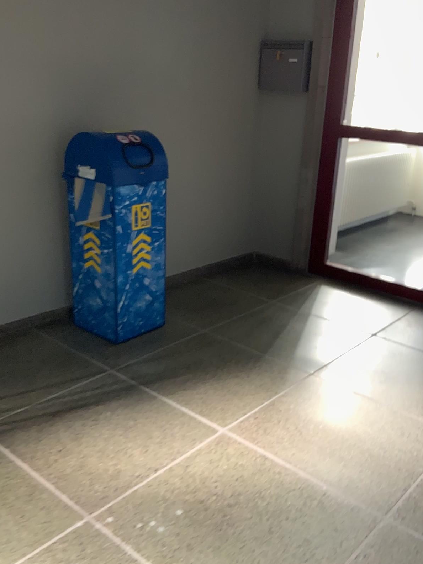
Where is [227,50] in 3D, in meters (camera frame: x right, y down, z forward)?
(0.11, -1.56, 3.89)

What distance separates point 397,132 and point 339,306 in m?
1.20

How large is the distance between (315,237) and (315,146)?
2.14ft

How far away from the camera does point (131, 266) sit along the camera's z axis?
298 cm

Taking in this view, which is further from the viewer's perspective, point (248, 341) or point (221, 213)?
point (221, 213)

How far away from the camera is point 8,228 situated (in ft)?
9.82

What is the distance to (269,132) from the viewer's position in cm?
426

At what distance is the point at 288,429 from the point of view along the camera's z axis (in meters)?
2.40

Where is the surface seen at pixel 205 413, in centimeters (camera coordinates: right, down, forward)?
(-2, 57, 250)

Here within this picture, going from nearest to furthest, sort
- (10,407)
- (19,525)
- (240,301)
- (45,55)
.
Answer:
(19,525) < (10,407) < (45,55) < (240,301)

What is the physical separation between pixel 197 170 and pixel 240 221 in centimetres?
66

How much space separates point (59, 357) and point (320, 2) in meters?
2.84

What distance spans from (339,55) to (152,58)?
1.31 m

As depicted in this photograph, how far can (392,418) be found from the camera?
2.50m

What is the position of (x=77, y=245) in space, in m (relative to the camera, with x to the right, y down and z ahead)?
(-0.71, -0.20, 3.08)

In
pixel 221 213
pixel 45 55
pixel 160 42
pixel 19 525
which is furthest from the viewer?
pixel 221 213

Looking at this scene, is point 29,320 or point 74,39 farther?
point 29,320

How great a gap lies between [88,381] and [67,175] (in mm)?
1076

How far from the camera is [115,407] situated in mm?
2517

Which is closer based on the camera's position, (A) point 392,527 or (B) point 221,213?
(A) point 392,527

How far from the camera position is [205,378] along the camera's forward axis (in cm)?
278

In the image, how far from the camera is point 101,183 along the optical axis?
111 inches

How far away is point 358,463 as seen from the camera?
7.19 feet
